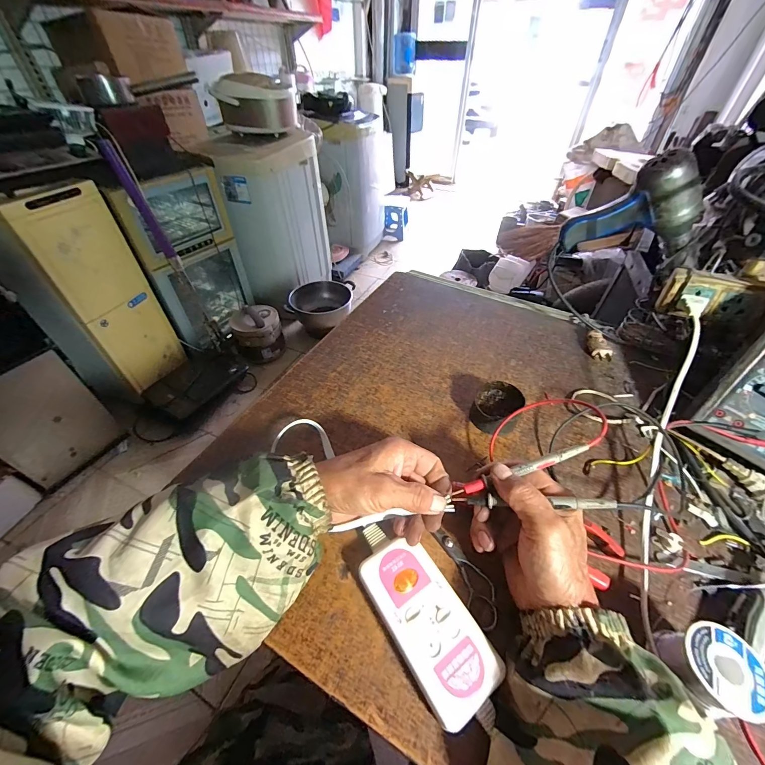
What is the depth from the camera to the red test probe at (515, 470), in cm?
29.6
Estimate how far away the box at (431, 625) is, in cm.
27.5
